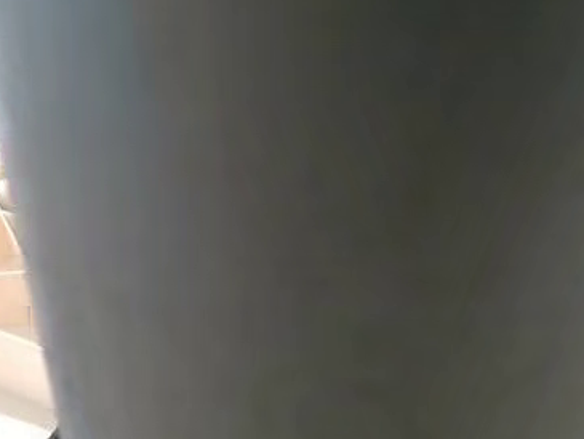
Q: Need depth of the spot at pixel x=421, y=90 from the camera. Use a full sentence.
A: Along the camera's viewing axis, the spot at pixel x=421, y=90 is 1.7 inches out.
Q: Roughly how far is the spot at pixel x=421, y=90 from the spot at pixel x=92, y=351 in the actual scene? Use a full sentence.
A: The straight-line distance between the spot at pixel x=421, y=90 and the spot at pixel x=92, y=351 is 1.3 inches.
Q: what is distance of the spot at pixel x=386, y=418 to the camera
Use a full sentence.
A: The photo places the spot at pixel x=386, y=418 at a depth of 2.0 inches.
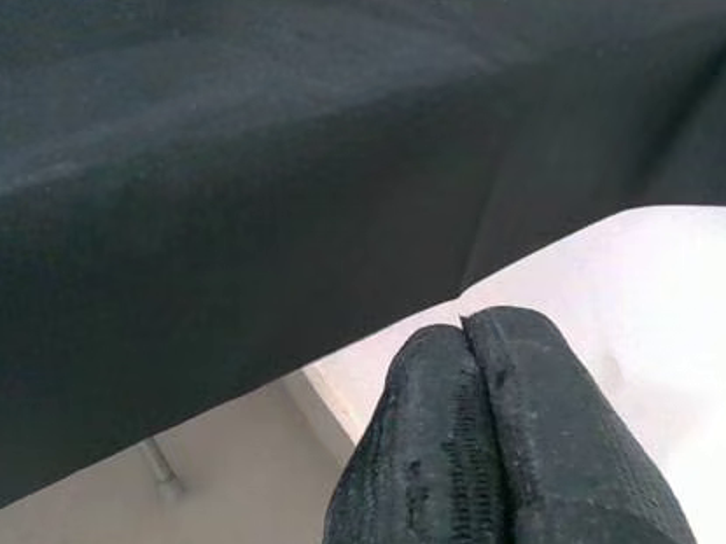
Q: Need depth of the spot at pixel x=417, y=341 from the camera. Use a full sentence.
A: Along the camera's viewing axis, the spot at pixel x=417, y=341 is 3.4 inches out.
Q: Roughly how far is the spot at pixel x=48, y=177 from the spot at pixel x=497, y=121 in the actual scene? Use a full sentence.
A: The straight-line distance between the spot at pixel x=48, y=177 and the spot at pixel x=497, y=121 is 6.6 inches.
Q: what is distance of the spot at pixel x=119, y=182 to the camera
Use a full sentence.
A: The photo places the spot at pixel x=119, y=182 at a depth of 8.1 inches.
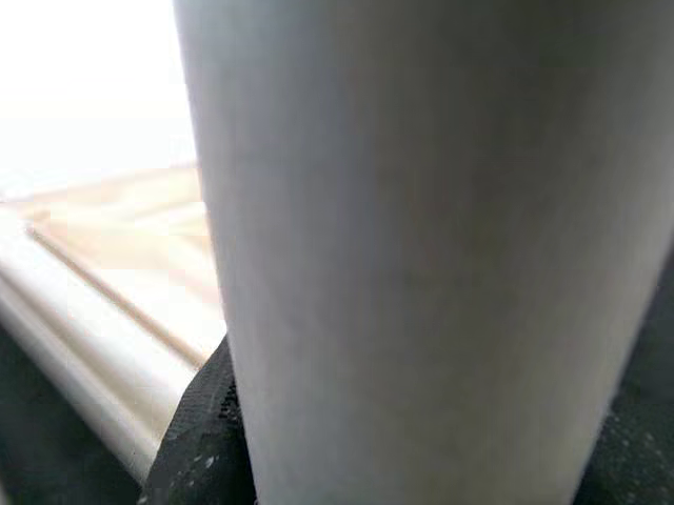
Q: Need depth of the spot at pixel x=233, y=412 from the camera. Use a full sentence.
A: Along the camera's viewing axis, the spot at pixel x=233, y=412 is 2.5 inches out.
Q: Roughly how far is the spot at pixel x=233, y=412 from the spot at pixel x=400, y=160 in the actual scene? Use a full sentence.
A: The straight-line distance between the spot at pixel x=233, y=412 and the spot at pixel x=400, y=160 is 1.8 inches.
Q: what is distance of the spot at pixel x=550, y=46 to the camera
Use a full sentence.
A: The photo places the spot at pixel x=550, y=46 at a depth of 1.5 inches.
